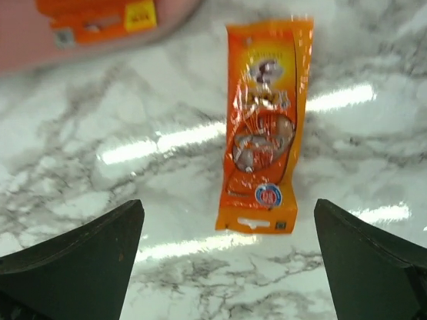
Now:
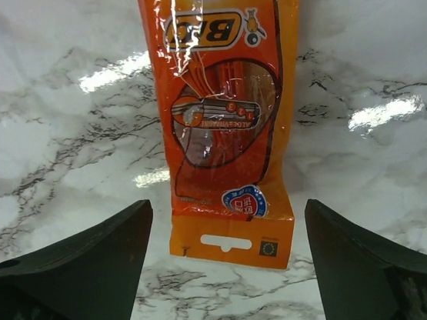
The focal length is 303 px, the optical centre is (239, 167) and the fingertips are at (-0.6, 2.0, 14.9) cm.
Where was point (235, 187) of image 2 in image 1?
[264, 185]
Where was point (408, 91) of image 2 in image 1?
[363, 142]
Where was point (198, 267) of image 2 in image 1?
[225, 256]
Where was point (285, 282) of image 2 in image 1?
[287, 273]
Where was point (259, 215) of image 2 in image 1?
[276, 204]
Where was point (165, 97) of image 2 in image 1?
[232, 131]
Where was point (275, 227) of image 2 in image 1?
[285, 213]
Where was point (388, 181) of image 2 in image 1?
[355, 196]
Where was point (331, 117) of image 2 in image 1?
[321, 154]
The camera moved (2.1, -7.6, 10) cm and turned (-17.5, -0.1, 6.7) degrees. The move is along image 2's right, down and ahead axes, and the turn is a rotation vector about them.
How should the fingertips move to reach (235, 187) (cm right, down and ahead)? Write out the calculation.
In image 1: (264, 185)
Lens distortion: small
Without the rotation = (264, 185) rotated by (17.5, 0.1, -6.7) degrees = (262, 88)
Shift in y = 88 - 187 = -99 px
Pixels from centre = 88 - 167 = -79 px
Depth = (focal length · move down - pixels from centre · move ahead) / shift = (303 · (-7.6) - (-79) · 10) / (-99) = (-2302.8 - (-790)) / (-99) = -1512.8 / (-99) = 15.3 cm
Right of the camera = (x - centre x) · depth / focal length = (235 - 239) · 15.3 / 303 = -0.2 cm
Down from the camera = (y - centre y) · depth / focal length = (187 - 167) · 15.3 / 303 = 1.0 cm
From the fingertips = (right, down, depth) - fingertips = (-0.2, 1.0, 15.3) - (-0.6, 2.0, 14.9) = (0.4, -1.0, 0.4) cm
Is that point where the fingertips would close? maybe
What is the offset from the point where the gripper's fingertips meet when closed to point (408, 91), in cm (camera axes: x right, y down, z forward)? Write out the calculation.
In image 1: (363, 142)
Lens distortion: small
Without the rotation = (363, 142) rotated by (17.5, 0.1, -6.7) degrees = (364, 27)
Shift in y = 27 - 91 = -64 px
Pixels from centre = 27 - 167 = -140 px
Depth = (focal length · move down - pixels from centre · move ahead) / shift = (303 · (-7.6) - (-140) · 10) / (-64) = (-2302.8 - (-1400)) / (-64) = -902.8 / (-64) = 14.1 cm
Right of the camera = (x - centre x) · depth / focal length = (408 - 239) · 14.1 / 303 = 7.9 cm
Down from the camera = (y - centre y) · depth / focal length = (91 - 167) · 14.1 / 303 = -3.5 cm
From the fingertips = (right, down, depth) - fingertips = (7.9, -3.5, 14.1) - (-0.6, 2.0, 14.9) = (8.5, -5.5, -0.8) cm
Is that point where the fingertips would close? no
